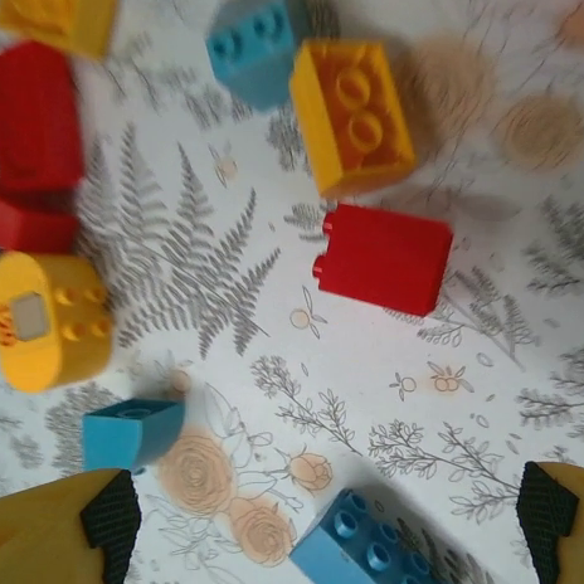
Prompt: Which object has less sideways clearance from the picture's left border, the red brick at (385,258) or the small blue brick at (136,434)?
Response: the small blue brick

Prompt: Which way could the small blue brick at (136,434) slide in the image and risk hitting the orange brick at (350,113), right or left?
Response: right

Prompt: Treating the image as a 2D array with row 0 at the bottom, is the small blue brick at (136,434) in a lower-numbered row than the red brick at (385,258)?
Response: yes

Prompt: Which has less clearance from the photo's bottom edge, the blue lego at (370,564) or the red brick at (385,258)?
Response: the blue lego

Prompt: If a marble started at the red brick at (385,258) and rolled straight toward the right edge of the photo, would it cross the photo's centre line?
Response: no

